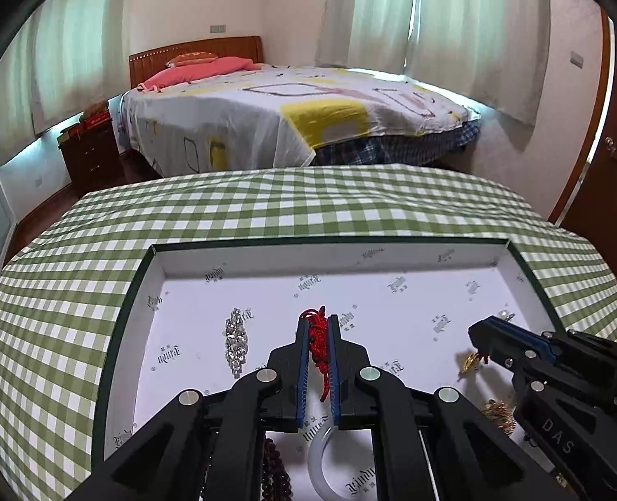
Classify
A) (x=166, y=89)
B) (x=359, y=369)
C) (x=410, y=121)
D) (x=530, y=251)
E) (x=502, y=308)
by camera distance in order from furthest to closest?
(x=166, y=89), (x=410, y=121), (x=530, y=251), (x=502, y=308), (x=359, y=369)

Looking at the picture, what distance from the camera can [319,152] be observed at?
45.2 cm

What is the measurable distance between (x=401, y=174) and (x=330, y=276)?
0.864 feet

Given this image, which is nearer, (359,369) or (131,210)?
(359,369)

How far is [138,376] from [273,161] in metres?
0.375

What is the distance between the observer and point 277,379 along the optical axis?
7.4cm

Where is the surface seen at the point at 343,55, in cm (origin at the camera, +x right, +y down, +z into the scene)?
(23.8, -146.7, 147.0)

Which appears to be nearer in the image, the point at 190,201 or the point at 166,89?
the point at 190,201

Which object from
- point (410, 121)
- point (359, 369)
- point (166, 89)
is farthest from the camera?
point (166, 89)

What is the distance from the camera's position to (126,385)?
0.114 m

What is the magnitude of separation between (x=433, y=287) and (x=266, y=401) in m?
0.176

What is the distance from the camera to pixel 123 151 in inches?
61.77

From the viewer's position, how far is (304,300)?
0.185 m

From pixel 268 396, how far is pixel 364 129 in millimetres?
548

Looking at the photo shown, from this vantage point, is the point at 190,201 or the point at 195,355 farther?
the point at 190,201

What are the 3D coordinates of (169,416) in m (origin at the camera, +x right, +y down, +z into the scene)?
(-0.041, 0.048, 0.054)

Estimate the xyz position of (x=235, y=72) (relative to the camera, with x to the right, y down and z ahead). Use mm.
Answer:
(-587, -1399, 1565)

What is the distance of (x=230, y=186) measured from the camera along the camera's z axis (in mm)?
312

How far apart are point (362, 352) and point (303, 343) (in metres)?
0.024

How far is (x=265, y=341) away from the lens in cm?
16.0

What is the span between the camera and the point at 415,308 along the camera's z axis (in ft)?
0.592

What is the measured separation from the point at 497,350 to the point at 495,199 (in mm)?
396

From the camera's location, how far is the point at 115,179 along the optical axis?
4.794 feet
